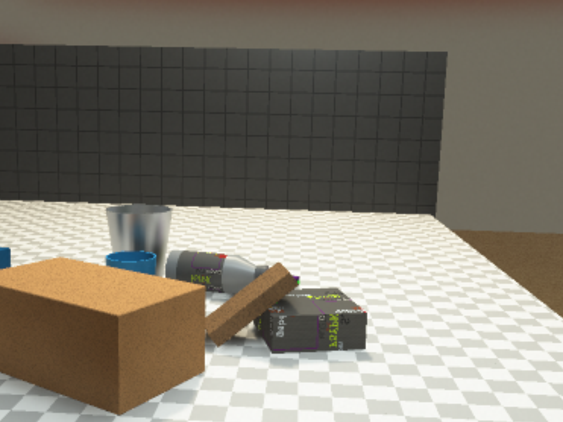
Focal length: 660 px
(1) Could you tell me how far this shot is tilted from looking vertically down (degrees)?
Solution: ~82 deg
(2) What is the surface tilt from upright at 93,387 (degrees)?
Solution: ~0 deg
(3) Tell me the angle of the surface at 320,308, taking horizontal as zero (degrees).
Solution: ~2 deg
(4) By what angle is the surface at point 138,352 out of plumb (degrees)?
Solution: ~0 deg
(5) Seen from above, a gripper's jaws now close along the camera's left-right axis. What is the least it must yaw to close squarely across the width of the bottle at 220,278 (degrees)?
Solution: ~77 deg
